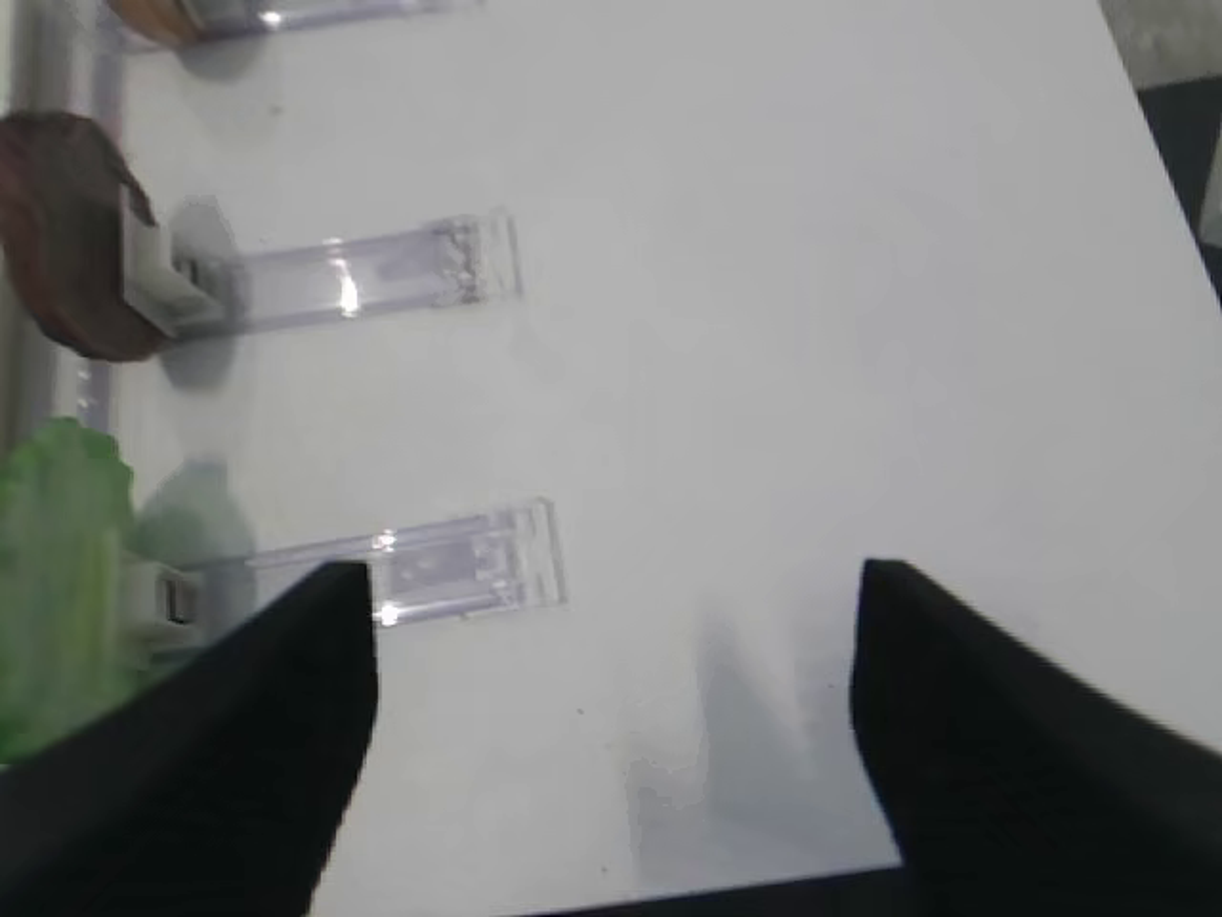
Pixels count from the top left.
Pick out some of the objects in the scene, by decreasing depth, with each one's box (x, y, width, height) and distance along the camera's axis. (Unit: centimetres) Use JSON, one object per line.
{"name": "clear plastic strip", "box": [76, 2, 48, 432], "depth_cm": 42.5}
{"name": "clear plastic strip", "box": [179, 212, 342, 126], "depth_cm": 38.6}
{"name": "clear plastic strip", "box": [183, 499, 384, 131], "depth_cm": 34.4}
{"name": "brown round object", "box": [0, 113, 166, 248], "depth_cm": 31.0}
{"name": "green plastic object", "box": [0, 418, 139, 346], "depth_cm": 27.1}

